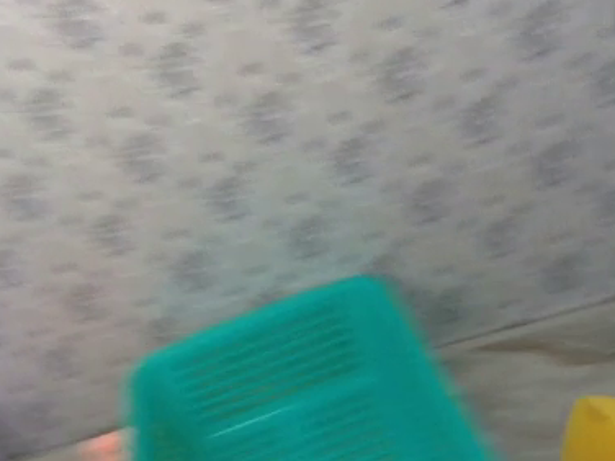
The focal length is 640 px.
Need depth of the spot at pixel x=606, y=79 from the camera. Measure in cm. 55.9 centimeters
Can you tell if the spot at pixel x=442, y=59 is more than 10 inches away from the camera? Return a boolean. true
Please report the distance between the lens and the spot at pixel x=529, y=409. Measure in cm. 58.9 centimeters
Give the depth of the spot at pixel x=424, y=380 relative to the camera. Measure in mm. 507 millimeters
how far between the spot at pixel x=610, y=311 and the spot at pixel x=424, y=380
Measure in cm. 25.6 centimeters
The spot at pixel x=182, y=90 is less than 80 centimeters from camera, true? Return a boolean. true
